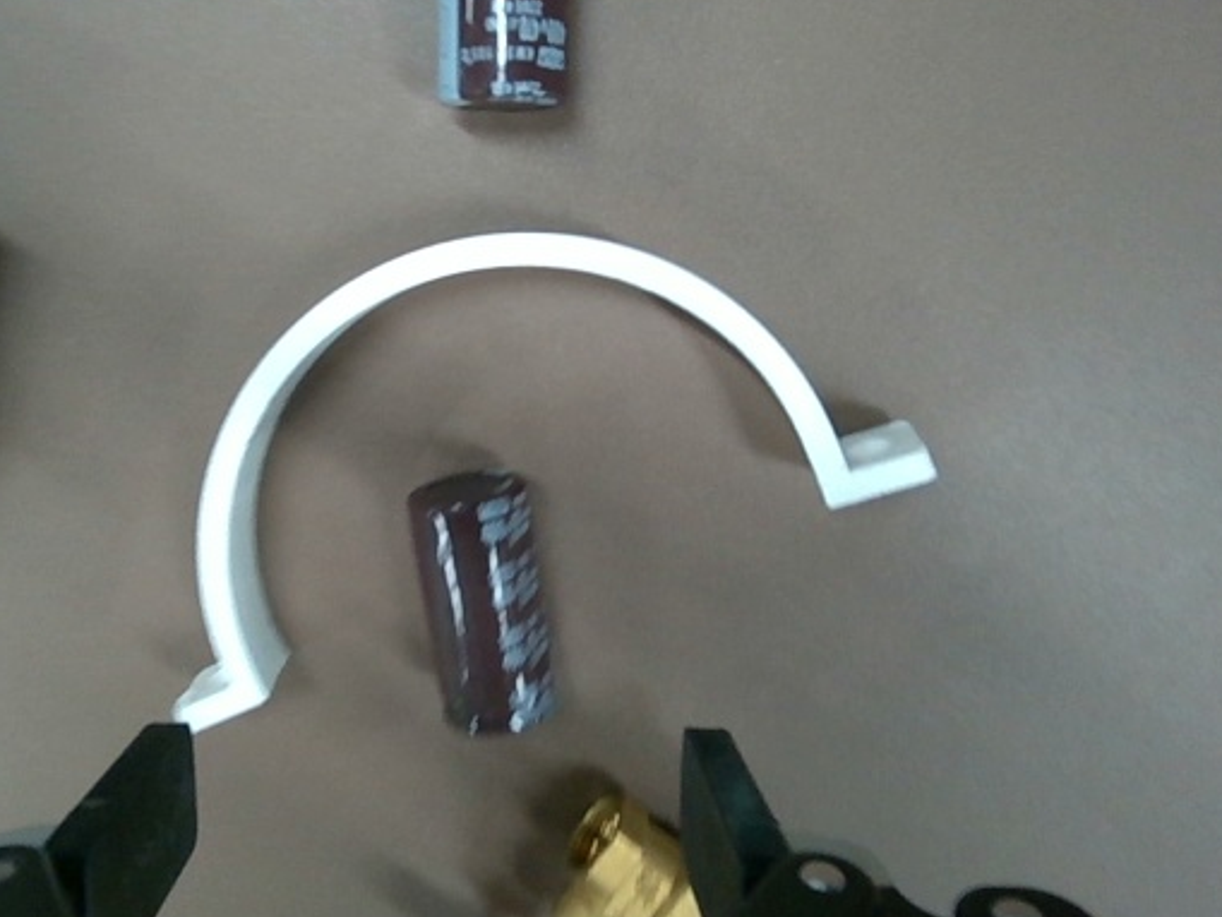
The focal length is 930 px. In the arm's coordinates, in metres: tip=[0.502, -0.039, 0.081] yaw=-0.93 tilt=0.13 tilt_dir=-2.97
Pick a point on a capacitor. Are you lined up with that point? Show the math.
Capacitor: pixel (488, 598)
Where the gripper would land: (467, 636)
Gap right in the image: about 0.005 m
Gap up in the image: about 0.010 m
Image right, in the arm's axes = (cos(yaw), sin(yaw)) = (cos(-0.93), sin(-0.93)) = (0.598, -0.802)
Image up, in the arm's axes = (-sin(yaw), cos(yaw)) = (0.802, 0.598)
Move = gap right * image right + gap up * image up = 0.005 * (0.598, -0.802) + 0.010 * (0.802, 0.598) = (0.011, 0.002) m
Goal = tip + move = (0.502, -0.039) + (0.011, 0.002) = (0.513, -0.037) m
Distance to move = sqrt(0.011^2 + 0.002^2) = 0.011 m
Lined up (within 0.02 m)? 0.011 < 0.02, so yes
